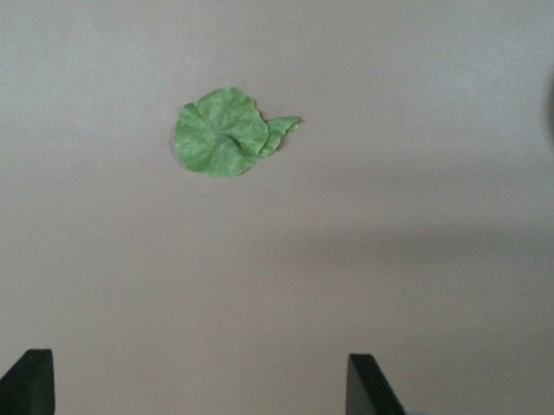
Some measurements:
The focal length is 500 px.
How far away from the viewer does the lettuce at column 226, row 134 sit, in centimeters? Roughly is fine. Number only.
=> 60
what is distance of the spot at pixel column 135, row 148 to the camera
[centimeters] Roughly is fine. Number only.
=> 60
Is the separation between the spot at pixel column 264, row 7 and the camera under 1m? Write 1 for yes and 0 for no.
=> 1
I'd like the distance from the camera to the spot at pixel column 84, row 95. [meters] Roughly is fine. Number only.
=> 0.59
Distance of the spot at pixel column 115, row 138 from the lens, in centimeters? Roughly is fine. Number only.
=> 60
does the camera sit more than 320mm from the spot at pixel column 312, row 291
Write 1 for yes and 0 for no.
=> 1
